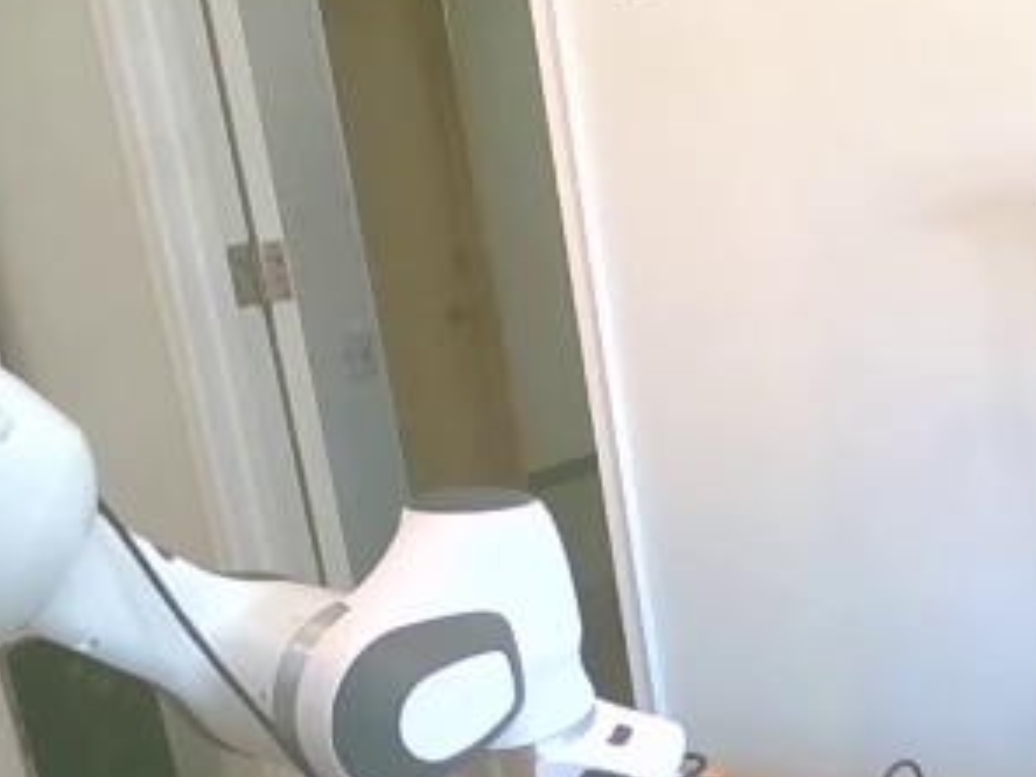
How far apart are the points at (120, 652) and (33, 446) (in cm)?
18.7
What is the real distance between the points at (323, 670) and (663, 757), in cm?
19.6
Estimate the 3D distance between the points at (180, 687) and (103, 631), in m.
0.060
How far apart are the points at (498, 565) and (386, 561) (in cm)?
5.5
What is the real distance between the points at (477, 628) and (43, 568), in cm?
21.4
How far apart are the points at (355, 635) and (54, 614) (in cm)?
13.2
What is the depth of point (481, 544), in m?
0.688
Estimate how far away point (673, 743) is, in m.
0.761
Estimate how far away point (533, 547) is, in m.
0.706
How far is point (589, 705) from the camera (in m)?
0.753
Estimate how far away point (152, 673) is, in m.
0.681
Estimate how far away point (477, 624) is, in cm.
67.3
